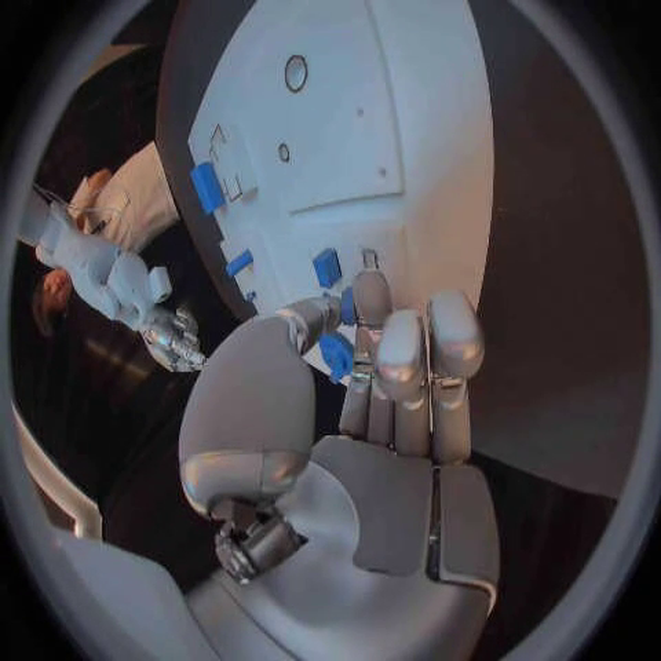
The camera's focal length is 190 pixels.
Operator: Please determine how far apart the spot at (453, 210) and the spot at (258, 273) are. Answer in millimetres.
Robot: 257 millimetres
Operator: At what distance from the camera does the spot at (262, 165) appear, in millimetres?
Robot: 149 millimetres
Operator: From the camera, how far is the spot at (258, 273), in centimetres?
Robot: 26.7 centimetres
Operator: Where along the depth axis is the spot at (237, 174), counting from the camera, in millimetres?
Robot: 155 millimetres
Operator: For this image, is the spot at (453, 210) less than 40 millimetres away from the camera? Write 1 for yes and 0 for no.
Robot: 0
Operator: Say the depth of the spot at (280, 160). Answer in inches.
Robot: 5.1 inches
